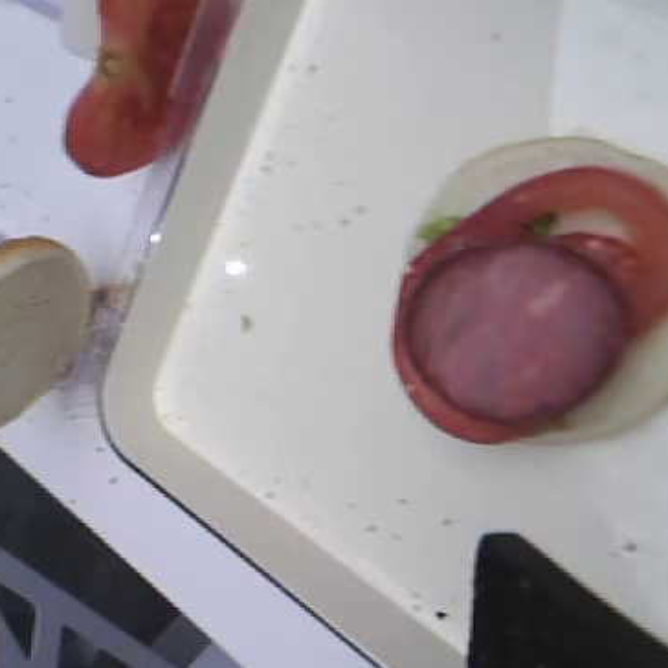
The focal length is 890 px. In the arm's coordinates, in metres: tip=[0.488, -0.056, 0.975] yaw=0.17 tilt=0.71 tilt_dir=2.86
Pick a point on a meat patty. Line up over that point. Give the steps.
Meat patty: pixel (516, 334)
Going straight down, the gripper lands at: (611, 423)
Error right in the picture ~ -0.020 m
Error up in the picture ~ 0.027 m
Picture right, in the arm's axes = (cos(yaw), sin(yaw)) = (cos(0.17), sin(0.17)) = (0.986, 0.169)
Picture up, in the arm's axes = (-sin(yaw), cos(yaw)) = (-0.169, 0.986)
Move = error right * picture right + error up * picture up = -0.020 * (0.986, 0.169) + 0.027 * (-0.169, 0.986) = (-0.024, 0.023) m
New position = tip + move = (0.488, -0.056) + (-0.024, 0.023) = (0.464, -0.033) m
Distance to move = sqrt((-0.024)**2 + 0.023**2) = 0.033 m
Already lined up (within 0.02 m)? 0.033 >= 0.02, so no
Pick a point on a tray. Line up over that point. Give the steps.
Tray: pixel (386, 61)
Going straight down, the gripper lands at: (611, 423)
Error right in the picture ~ -0.081 m
Error up in the picture ~ 0.116 m
Picture right, in the arm's axes = (cos(yaw), sin(yaw)) = (cos(0.17), sin(0.17)) = (0.986, 0.169)
Picture up, in the arm's axes = (-sin(yaw), cos(yaw)) = (-0.169, 0.986)
Move = error right * picture right + error up * picture up = -0.081 * (0.986, 0.169) + 0.116 * (-0.169, 0.986) = (-0.099, 0.101) m
New position = tip + move = (0.488, -0.056) + (-0.099, 0.101) = (0.389, 0.045) m
Distance to move = sqrt((-0.099)**2 + 0.101**2) = 0.141 m
Already lined up (within 0.02 m)? 0.141 >= 0.02, so no
